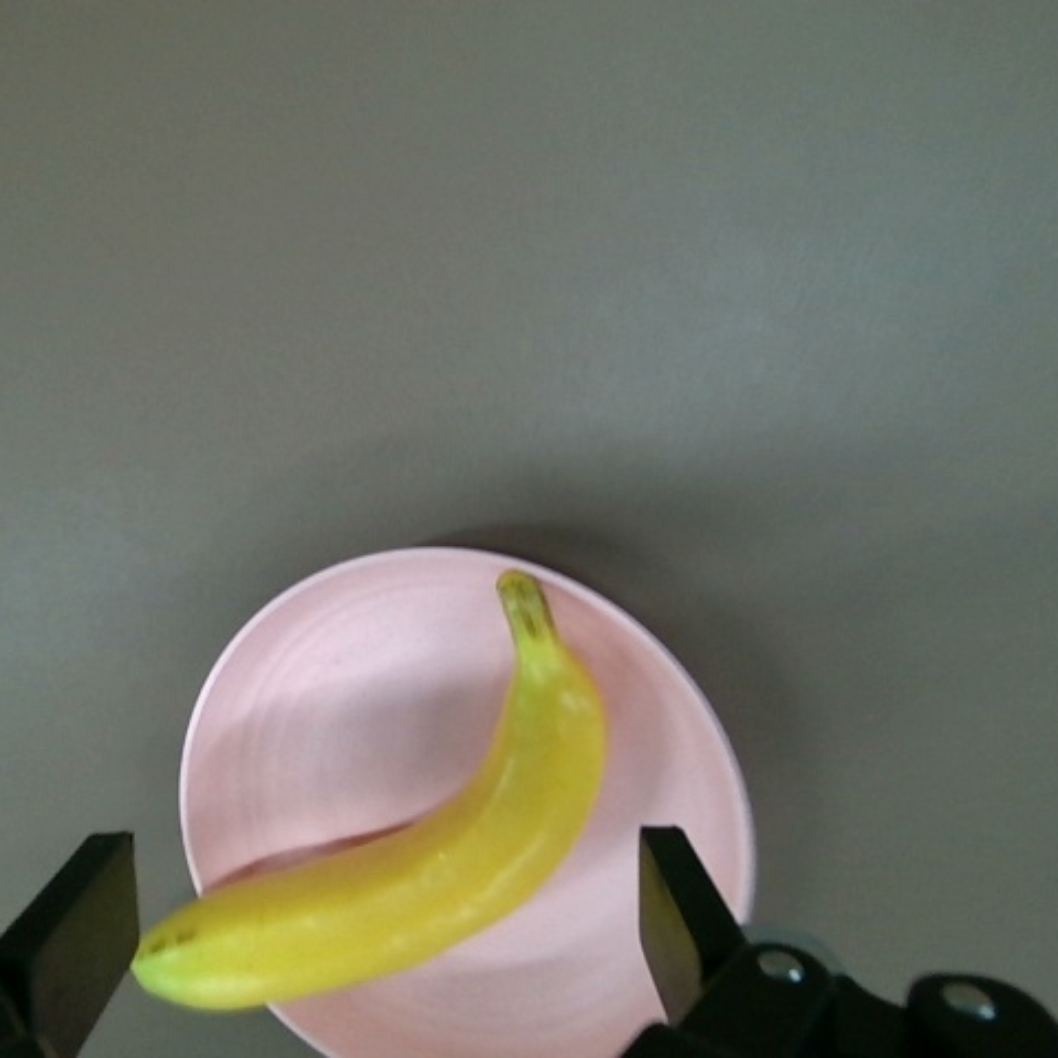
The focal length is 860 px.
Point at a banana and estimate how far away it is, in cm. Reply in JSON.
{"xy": [362, 913], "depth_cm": 27.7}
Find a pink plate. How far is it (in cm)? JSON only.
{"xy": [347, 706], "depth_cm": 31.1}
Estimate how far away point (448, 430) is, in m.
0.30
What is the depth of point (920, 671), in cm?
26.9
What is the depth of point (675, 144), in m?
0.27
